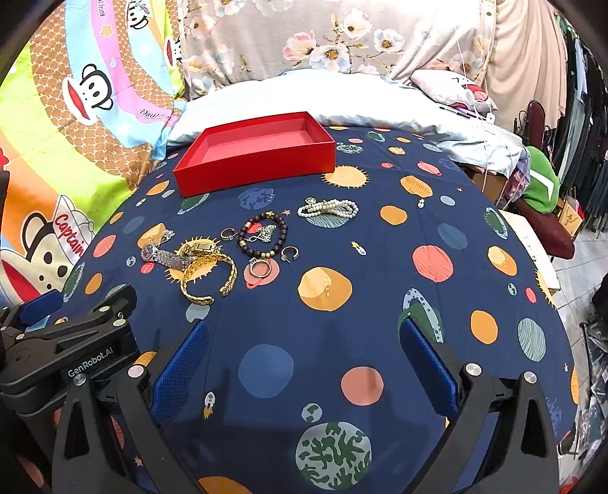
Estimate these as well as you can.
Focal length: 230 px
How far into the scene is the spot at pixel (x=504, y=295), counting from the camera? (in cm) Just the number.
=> 17.8
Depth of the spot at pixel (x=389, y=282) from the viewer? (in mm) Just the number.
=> 204
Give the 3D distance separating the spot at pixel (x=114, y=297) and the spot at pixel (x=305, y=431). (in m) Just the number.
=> 0.153
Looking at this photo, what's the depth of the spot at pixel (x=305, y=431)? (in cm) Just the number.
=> 12.5
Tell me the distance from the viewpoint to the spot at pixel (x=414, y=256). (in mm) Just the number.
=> 222
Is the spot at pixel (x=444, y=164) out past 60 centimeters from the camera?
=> No.
